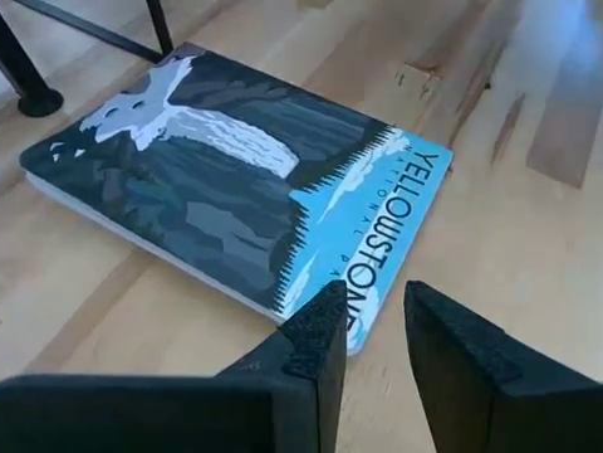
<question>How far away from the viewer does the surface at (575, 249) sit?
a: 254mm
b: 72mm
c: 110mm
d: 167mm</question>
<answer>a</answer>
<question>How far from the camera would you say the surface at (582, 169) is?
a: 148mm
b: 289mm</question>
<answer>b</answer>
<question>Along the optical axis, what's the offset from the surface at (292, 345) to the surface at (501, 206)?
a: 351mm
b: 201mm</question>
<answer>b</answer>
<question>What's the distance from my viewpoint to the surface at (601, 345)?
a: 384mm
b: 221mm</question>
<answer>b</answer>
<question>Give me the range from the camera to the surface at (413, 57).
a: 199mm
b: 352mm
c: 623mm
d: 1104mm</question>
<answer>b</answer>
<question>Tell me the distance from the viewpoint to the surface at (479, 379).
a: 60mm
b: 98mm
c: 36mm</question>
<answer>a</answer>
